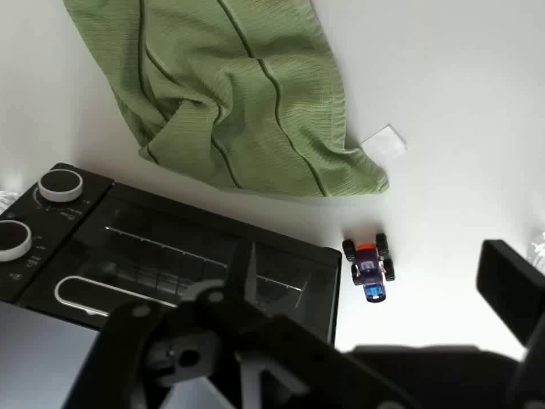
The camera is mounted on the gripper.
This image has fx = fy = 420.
hey which is further back, point [542, 163] or point [110, 334]
Answer: point [542, 163]
Which sits in front relative to the camera, point [309, 252] or point [141, 377]?
Answer: point [141, 377]
Work out whether the toy truck at pixel [368, 267] or point [196, 372] is the more distant one.
Answer: the toy truck at pixel [368, 267]
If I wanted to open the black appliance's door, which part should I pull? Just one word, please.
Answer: Handle
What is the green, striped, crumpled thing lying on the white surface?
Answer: A cloth towel
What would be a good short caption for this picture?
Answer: Tabletop items seen from a robot gripper
point [534, 238] further than 30cm from cam
Answer: yes
